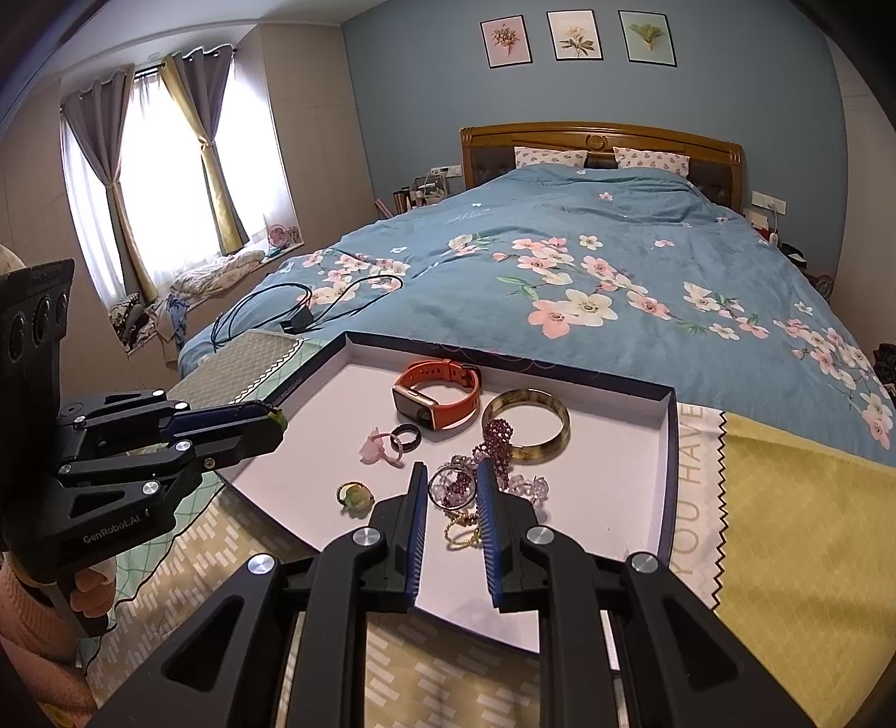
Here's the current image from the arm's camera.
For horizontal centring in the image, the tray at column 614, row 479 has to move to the left.
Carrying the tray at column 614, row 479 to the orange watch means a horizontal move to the left in the frame.
